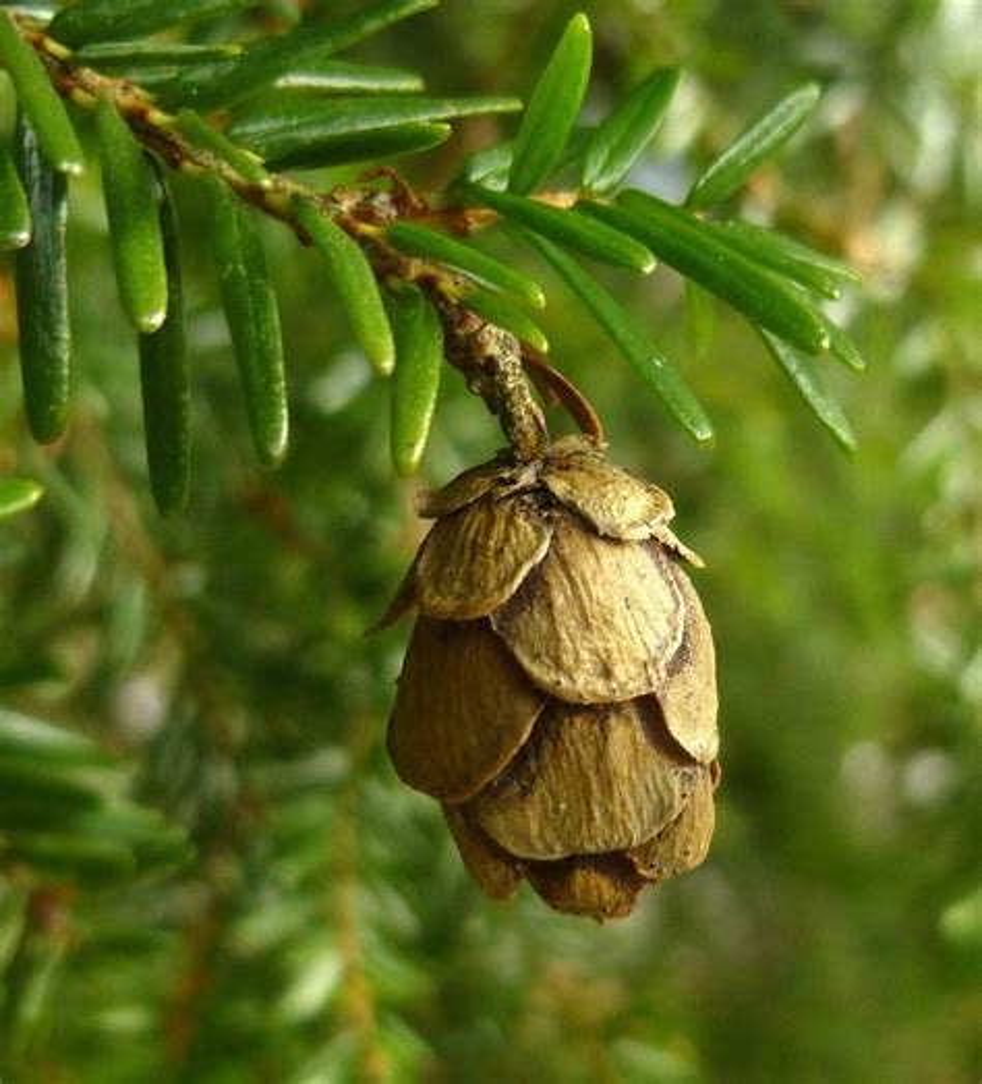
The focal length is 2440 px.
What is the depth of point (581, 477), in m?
0.10
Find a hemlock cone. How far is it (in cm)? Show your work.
Position in the image: (558, 682)
Endpoints: (529, 467), (595, 915)
Apparent size = √((595 - 529)² + (915 - 467)²) = 453 px
True size ≈ 1.9 cm
Distance = focal length · true size / apparent size = 2440 · 1.9 / 453 = 10.2 cm
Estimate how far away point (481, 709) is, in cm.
10.2
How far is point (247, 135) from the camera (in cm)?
10.7
